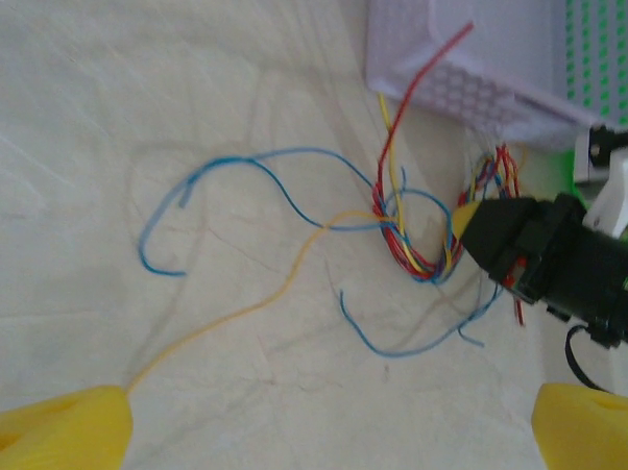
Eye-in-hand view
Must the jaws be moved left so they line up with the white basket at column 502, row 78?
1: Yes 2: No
2: No

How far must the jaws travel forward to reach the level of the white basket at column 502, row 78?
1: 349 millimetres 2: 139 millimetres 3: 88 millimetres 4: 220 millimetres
4: 220 millimetres

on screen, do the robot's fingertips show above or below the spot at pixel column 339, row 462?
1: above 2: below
1: above

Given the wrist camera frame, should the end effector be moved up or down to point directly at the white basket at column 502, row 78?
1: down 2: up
2: up

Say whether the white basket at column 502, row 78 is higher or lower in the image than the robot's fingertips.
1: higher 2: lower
1: higher

